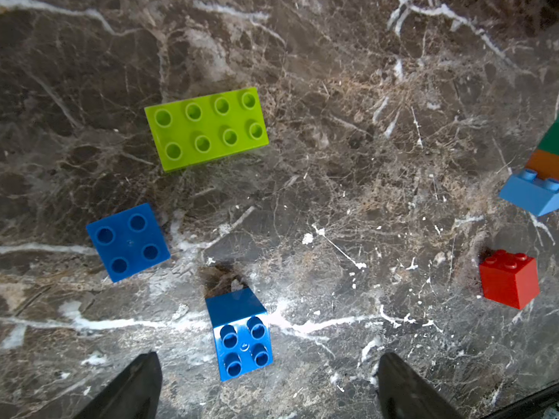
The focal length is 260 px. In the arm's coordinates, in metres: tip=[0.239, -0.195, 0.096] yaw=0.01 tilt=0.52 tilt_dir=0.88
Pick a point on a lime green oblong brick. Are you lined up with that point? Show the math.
Lime green oblong brick: pixel (202, 129)
Where the gripper would land: (231, 305)
Gap right in the picture ~ -0.013 m
Gap up in the picture ~ 0.095 m
Picture right, in the arm's axes = (cos(yaw), sin(yaw)) = (cos(0.01), sin(0.01)) = (1.000, 0.010)
Picture up, in the arm's axes = (-sin(yaw), cos(yaw)) = (-0.010, 1.000)
Move = gap right * picture right + gap up * picture up = -0.013 * (1.000, 0.010) + 0.095 * (-0.010, 1.000) = (-0.014, 0.095) m
Target = tip + move = (0.239, -0.195) + (-0.014, 0.095) = (0.225, -0.100) m
Distance to move = sqrt((-0.014)**2 + 0.095**2) = 0.096 m
Lined up (within 0.02 m)? 0.096 >= 0.02, so no
